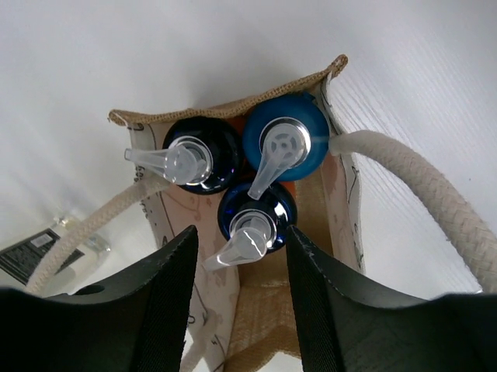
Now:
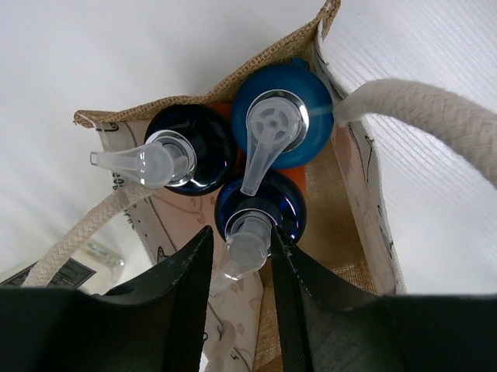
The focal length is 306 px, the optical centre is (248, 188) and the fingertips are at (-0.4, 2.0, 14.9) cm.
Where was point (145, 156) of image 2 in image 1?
[174, 157]
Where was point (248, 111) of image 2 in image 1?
[262, 131]
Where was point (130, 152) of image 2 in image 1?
[161, 153]
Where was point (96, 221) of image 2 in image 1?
[119, 206]
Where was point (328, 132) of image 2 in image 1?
[321, 157]
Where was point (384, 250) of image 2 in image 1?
[354, 261]
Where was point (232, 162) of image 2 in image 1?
[238, 169]
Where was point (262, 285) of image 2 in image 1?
[239, 284]
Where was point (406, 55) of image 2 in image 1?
[392, 98]
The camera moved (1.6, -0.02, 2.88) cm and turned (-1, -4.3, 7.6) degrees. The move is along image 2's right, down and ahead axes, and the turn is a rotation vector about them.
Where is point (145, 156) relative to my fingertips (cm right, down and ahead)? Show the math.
Same point in image 1: (174, 157)
Lens distortion: small
Corrected for the turn = (174, 157) rotated by (1, 4.3, -7.6) degrees = (194, 161)
Disparity in x = 194 - 145 = 49 px
Pixels from centre = 194 - 248 = -54 px
Depth = (focal length × move right - pixels from centre × move ahead) / disparity = (306 × 1.6 - (-54) × 2.88) / 49 = (489.6 - (-155.52)) / 49 = 645.12 / 49 = 13.2 cm
Right of the camera = (x - centre x) × depth / focal length = (145 - 248) × 13.2 / 306 = -4.4 cm
Down from the camera = (y - centre y) × depth / focal length = (156 - 188) × 13.2 / 306 = -1.4 cm
Offset = (right, down, depth) - fingertips = (-4.4, -1.4, 13.2) - (-0.4, 2.0, 14.9) = (-4.0, -3.4, -1.7) cm
Would closing now pinch that exact spot? no
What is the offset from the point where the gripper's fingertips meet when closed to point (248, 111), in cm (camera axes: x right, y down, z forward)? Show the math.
Same point in image 1: (262, 131)
Lens distortion: small
Corrected for the turn = (262, 131) rotated by (1, 4.3, -7.6) degrees = (277, 122)
Disparity in x = 277 - 248 = 29 px
Pixels from centre = 277 - 248 = 29 px
Depth = (focal length × move right - pixels from centre × move ahead) / disparity = (306 × 1.6 - 29 × 2.88) / 29 = (489.6 - 83.52) / 29 = 406.08 / 29 = 14.0 cm
Right of the camera = (x - centre x) × depth / focal length = (248 - 248) × 14.0 / 306 = 0.0 cm
Down from the camera = (y - centre y) × depth / focal length = (111 - 188) × 14.0 / 306 = -3.5 cm
Offset = (right, down, depth) - fingertips = (0.0, -3.5, 14.0) - (-0.4, 2.0, 14.9) = (0.4, -5.5, -0.9) cm
Would closing now pinch that exact spot? no
